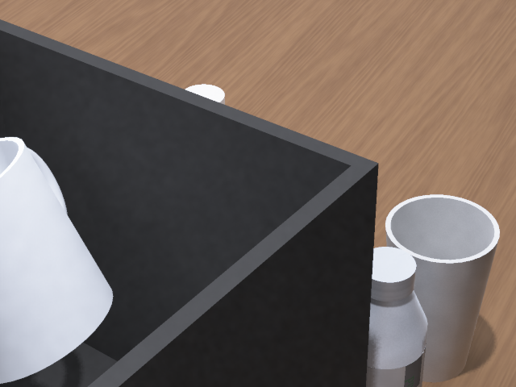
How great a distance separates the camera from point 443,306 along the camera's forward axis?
67.3 cm

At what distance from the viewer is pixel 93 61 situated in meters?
0.608

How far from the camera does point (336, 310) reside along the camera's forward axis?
54.4cm

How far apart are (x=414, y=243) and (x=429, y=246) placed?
0.41 inches

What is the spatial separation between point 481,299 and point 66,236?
0.874 ft

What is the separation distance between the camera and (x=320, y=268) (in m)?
0.514

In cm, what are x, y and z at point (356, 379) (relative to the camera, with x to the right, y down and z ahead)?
(5.1, 9.6, 59.5)

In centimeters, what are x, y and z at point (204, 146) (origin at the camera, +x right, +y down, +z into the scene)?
(-2.7, -2.4, 58.0)

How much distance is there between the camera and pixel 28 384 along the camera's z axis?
28.23 inches

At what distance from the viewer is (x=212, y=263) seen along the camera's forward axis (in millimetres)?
623

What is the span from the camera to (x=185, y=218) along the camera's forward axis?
2.029ft

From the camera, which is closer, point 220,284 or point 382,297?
point 220,284

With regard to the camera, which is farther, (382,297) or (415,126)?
(415,126)

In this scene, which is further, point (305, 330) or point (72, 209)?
point (72, 209)

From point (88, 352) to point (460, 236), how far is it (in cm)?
24.9

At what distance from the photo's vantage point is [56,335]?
55.0 centimetres

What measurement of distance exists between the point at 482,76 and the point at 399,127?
11.9 cm
